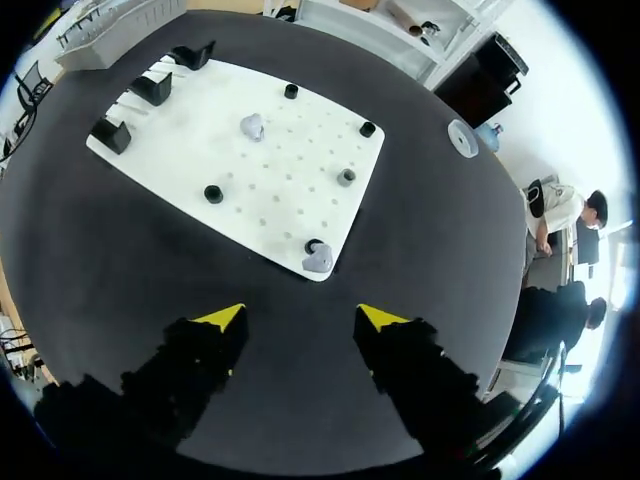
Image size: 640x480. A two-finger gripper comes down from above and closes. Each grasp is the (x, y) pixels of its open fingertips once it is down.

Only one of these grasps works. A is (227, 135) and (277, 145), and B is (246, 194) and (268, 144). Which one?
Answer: A

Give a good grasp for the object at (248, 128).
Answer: [[228, 142], [274, 139]]

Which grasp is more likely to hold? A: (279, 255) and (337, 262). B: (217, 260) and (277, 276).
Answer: A

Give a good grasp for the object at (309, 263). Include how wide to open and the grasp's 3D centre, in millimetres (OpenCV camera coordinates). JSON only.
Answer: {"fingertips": [[289, 245], [333, 275]], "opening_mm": 37, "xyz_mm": [3, 19, 143]}

